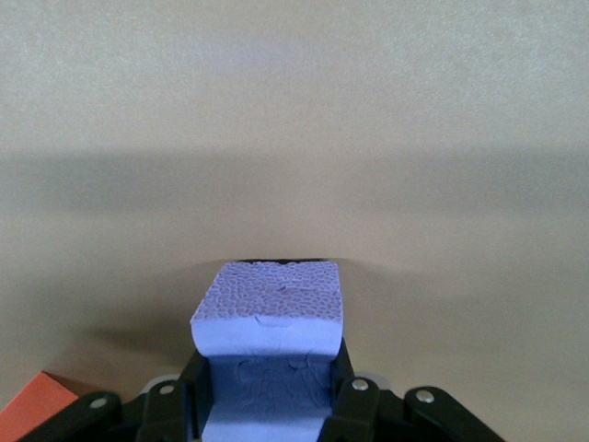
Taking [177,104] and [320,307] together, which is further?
[177,104]

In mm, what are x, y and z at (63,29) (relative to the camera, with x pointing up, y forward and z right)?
(87, 158, -104)

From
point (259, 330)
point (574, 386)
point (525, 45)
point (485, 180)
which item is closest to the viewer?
point (259, 330)

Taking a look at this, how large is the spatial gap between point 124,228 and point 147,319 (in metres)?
0.055

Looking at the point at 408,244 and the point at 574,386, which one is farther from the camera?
the point at 574,386

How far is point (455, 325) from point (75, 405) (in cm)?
18.4

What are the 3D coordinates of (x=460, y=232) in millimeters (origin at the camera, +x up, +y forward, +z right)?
(-5, 186, 86)

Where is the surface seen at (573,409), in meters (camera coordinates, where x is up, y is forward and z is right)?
(-0.115, 0.217, 0.170)

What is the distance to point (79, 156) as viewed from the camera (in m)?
0.174

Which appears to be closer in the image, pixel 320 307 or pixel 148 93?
pixel 320 307

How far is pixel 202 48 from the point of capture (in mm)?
159

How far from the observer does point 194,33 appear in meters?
0.157

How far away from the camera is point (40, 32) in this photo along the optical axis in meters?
0.158

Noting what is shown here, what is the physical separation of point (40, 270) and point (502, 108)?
0.253 m

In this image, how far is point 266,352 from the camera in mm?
134

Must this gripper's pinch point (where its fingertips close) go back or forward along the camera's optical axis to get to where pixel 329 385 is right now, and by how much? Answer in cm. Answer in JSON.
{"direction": "back", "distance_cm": 3.1}

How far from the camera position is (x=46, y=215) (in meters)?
0.185

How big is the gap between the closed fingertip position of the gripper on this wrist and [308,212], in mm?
70

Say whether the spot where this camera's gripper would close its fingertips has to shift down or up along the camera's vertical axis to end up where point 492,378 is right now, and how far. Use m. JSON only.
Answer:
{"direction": "down", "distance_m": 0.035}

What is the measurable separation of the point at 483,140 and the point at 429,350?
12.1 cm

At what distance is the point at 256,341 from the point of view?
0.436 feet

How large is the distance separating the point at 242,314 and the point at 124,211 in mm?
94

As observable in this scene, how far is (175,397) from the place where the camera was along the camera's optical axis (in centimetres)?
11.0

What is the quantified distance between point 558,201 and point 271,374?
0.162 m

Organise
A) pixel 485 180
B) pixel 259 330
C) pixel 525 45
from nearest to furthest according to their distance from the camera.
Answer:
1. pixel 259 330
2. pixel 525 45
3. pixel 485 180

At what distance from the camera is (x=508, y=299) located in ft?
0.647

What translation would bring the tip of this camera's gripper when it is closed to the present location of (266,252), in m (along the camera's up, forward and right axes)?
(0.044, 0.027, -0.005)
